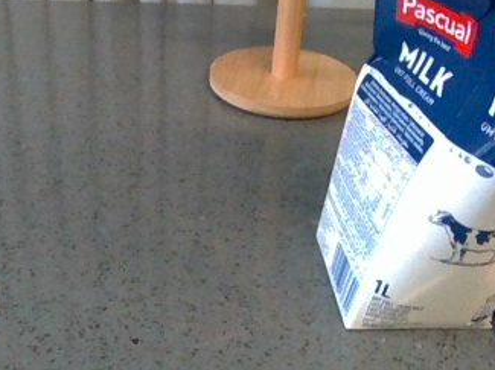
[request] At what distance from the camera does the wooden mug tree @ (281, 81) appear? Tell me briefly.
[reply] Depth: 50.8 cm.
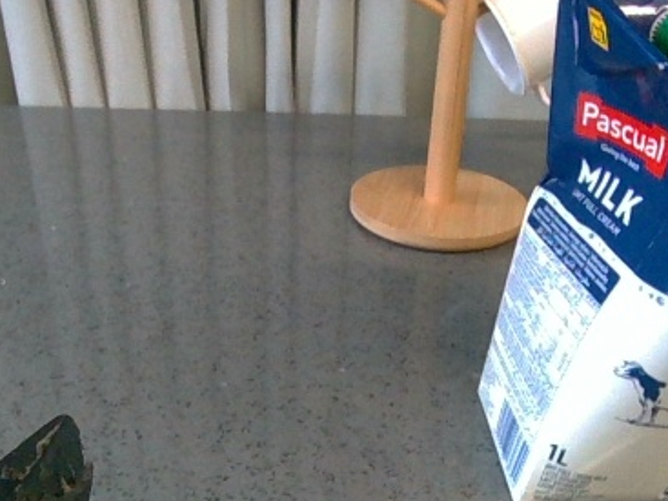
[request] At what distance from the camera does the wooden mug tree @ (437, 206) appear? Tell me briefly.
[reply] Depth: 50.9 cm.
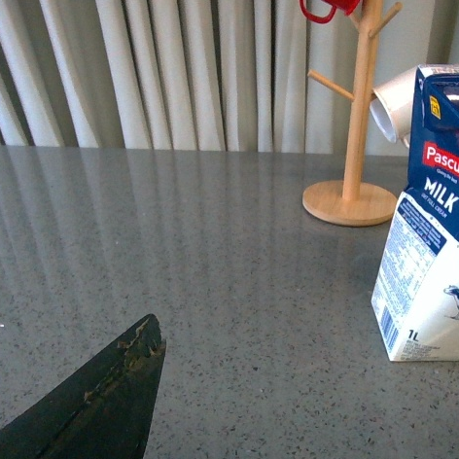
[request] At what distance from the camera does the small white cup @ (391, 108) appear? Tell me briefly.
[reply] Depth: 42.9 cm.
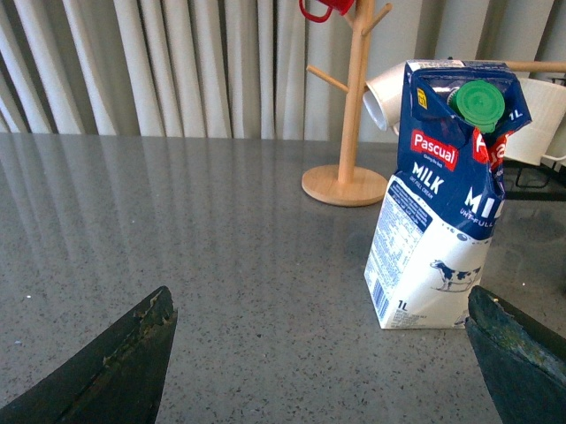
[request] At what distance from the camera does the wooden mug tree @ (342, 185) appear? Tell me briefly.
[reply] Depth: 50.7 cm.
